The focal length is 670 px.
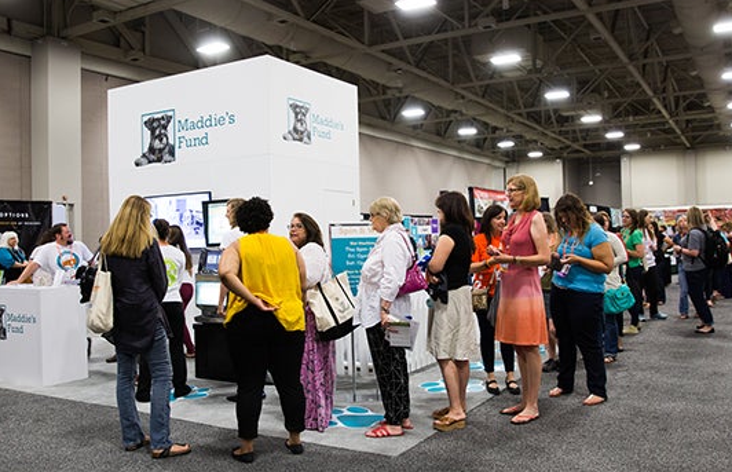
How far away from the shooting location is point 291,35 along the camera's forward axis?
1209 cm

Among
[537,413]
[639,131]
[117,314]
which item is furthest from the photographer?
[639,131]

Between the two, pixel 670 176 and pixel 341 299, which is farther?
pixel 670 176

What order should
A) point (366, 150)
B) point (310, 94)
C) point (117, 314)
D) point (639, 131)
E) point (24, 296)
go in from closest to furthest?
point (117, 314)
point (24, 296)
point (310, 94)
point (366, 150)
point (639, 131)

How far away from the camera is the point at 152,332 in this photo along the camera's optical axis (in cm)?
356

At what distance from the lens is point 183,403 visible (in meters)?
4.78

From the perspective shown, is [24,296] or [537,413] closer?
[537,413]

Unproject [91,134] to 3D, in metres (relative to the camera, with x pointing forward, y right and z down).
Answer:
(12.66, -5.23, -1.94)

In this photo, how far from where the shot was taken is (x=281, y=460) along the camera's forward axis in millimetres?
3483

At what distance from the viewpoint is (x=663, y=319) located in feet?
29.2

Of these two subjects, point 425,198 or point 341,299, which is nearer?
point 341,299

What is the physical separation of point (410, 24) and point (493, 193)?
4.78m

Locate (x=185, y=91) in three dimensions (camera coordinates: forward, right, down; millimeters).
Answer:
(7332, -1991, -1589)

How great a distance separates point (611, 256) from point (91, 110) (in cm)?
1101

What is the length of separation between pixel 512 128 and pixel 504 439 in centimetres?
1807

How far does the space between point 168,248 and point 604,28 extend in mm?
9605

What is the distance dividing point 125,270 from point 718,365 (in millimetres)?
4927

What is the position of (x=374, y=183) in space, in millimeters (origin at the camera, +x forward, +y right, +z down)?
(20204, 264, -1574)

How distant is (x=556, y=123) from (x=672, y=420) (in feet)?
62.4

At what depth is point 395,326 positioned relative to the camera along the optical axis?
3732 mm

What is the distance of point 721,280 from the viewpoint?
11.4 m

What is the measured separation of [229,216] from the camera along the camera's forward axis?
16.7ft

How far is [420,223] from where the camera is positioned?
1166cm
